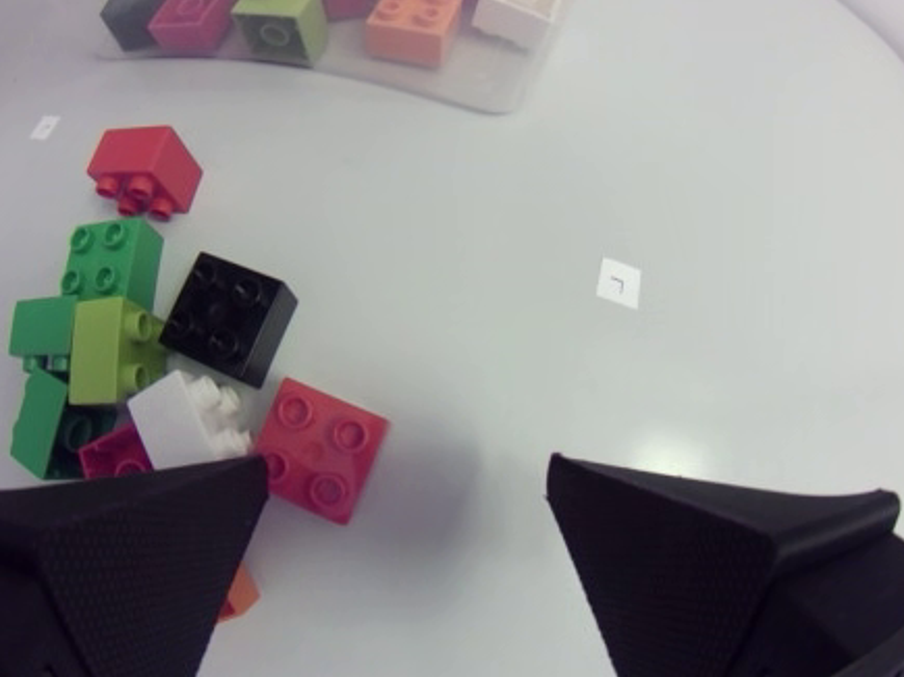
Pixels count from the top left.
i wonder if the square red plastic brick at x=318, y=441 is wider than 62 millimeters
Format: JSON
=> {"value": false}
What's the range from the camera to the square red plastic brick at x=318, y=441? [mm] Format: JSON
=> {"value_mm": 122}
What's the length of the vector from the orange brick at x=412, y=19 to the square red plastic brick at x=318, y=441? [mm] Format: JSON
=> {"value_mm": 133}
